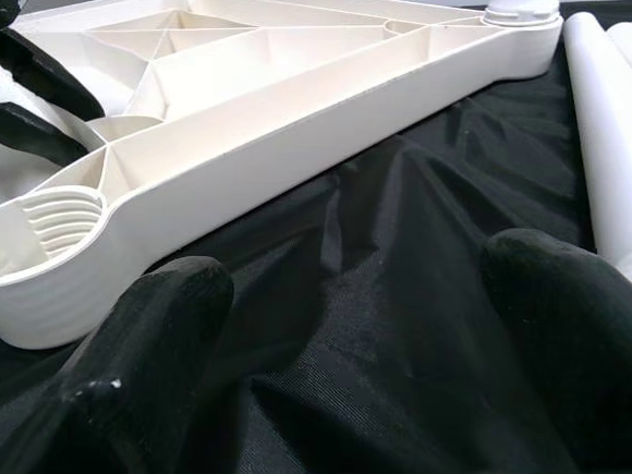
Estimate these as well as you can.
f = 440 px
is the point at (572, 364) further away than 4 centimetres from cam

yep

For this image, is the camera closer to the point at (308, 137) or not, when compared with the point at (356, 29)?

yep

Does the camera see the point at (425, 291) at a greater distance than the point at (623, 418)?

yep

closer to camera: the point at (593, 237) or the point at (351, 172)?

the point at (593, 237)

Now find how far the point at (308, 137) is from the point at (351, 172). (in centimetres)

~3.6 centimetres

Estimate the distance that separates the point at (425, 291) and the point at (356, 29). (in centimetres)

~21.3 centimetres

Determine the distance from the point at (572, 364) to the point at (593, 237). (in centimetres)

~10.8 centimetres

